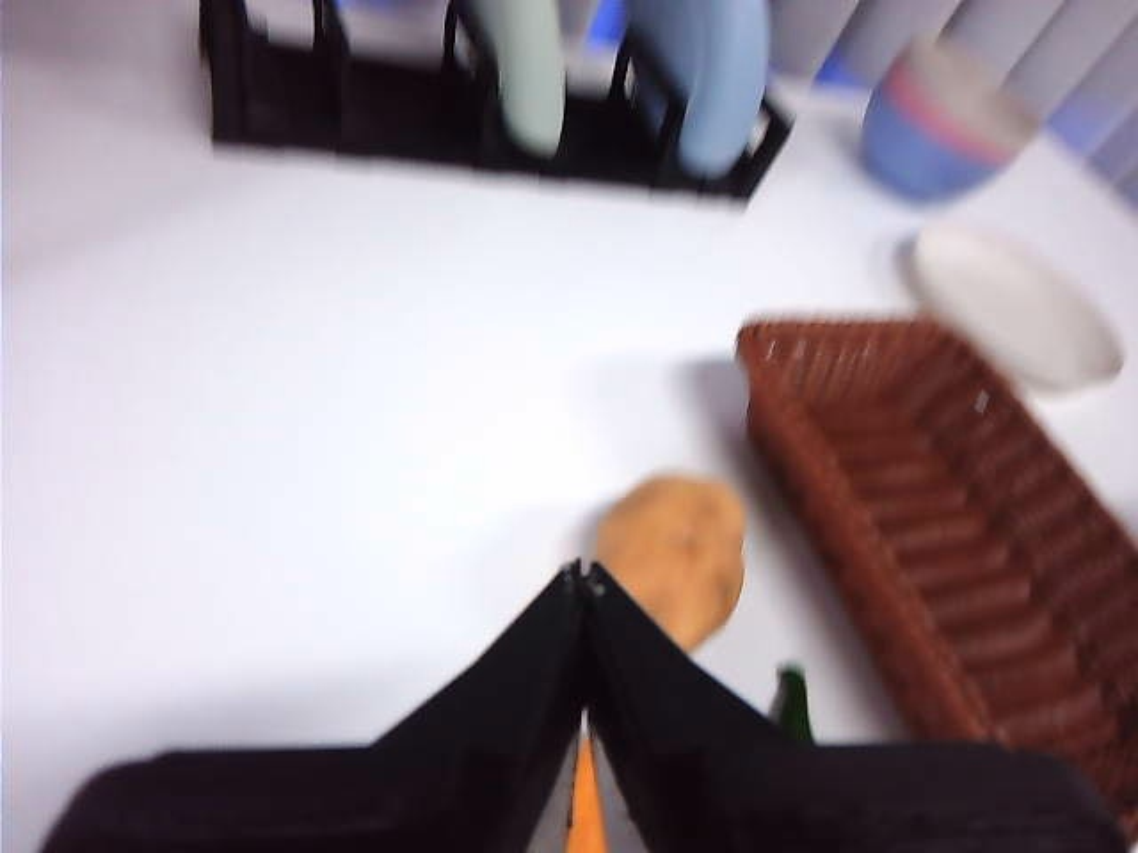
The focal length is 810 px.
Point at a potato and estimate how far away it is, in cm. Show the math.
Position in the image: (673, 553)
Edges: (629, 490), (739, 600)
Apparent size = √((739 − 629)² + (600 − 490)²) = 156 px
True size ≈ 6.7 cm
Distance = focal length × true size / apparent size = 810 × 6.7 / 156 = 34.8 cm
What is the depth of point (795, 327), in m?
0.450
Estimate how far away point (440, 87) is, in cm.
56.8
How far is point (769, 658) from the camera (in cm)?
37.9
